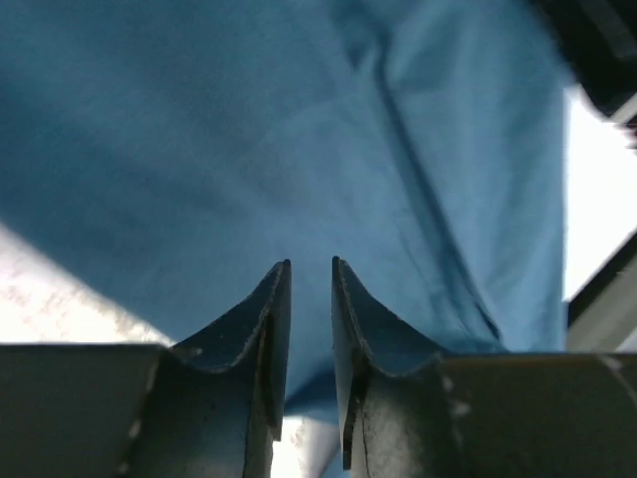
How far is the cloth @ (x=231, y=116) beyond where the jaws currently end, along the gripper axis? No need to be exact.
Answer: 37mm
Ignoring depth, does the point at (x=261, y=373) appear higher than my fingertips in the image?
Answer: no
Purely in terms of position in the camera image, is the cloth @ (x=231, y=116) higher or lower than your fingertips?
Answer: higher
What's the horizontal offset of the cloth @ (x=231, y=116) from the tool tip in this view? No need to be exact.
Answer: 26mm to the left
